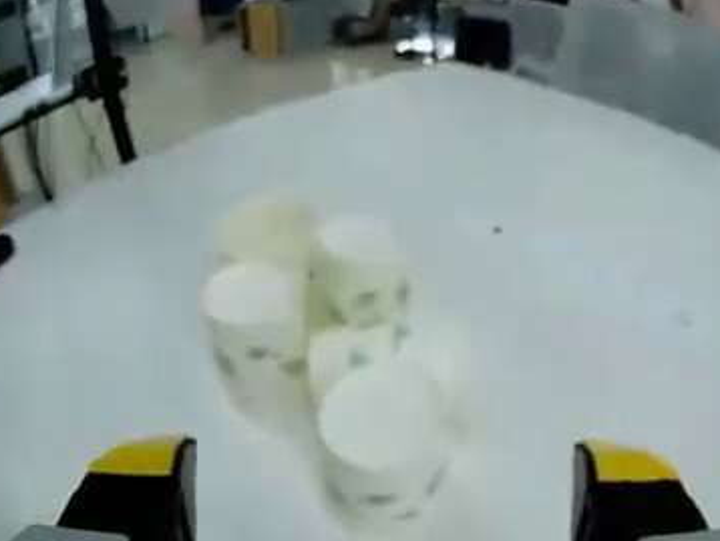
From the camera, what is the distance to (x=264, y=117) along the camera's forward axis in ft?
2.263

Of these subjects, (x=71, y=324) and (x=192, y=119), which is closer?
(x=71, y=324)

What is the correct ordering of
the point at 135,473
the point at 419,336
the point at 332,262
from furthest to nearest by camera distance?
the point at 332,262 > the point at 419,336 > the point at 135,473

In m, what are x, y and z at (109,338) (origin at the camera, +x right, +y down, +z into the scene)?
(-0.206, 0.057, 0.305)

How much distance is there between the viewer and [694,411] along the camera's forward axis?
22.1 centimetres

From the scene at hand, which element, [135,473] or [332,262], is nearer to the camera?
[135,473]

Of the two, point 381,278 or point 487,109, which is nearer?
point 381,278

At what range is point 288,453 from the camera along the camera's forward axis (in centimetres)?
23.3

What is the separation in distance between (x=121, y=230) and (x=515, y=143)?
0.536 metres

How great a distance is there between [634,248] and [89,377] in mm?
506

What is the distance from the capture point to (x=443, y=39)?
13.823ft

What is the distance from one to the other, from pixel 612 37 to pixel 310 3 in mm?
4486

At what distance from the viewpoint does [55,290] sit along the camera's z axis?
13.97 inches

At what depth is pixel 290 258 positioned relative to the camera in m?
0.249

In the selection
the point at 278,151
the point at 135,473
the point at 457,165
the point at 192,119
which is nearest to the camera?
the point at 135,473

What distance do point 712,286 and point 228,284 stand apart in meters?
0.429

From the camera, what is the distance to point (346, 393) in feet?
0.554

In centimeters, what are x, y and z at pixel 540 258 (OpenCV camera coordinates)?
(16.3, -1.0, 36.4)

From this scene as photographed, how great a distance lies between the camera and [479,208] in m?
0.433

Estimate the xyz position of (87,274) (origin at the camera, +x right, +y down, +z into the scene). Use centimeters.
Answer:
(-27.9, 0.6, 37.3)

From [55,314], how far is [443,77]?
0.876 meters

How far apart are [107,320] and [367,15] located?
5135mm

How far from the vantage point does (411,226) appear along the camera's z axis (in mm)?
409
